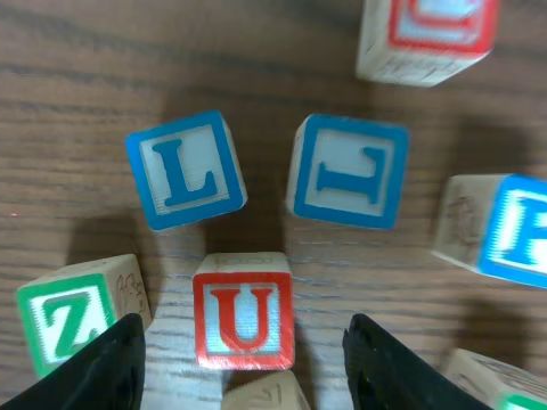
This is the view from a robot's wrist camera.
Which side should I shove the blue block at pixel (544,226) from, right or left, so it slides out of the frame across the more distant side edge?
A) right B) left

A

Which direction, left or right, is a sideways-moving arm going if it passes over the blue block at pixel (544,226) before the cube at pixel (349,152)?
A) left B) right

A

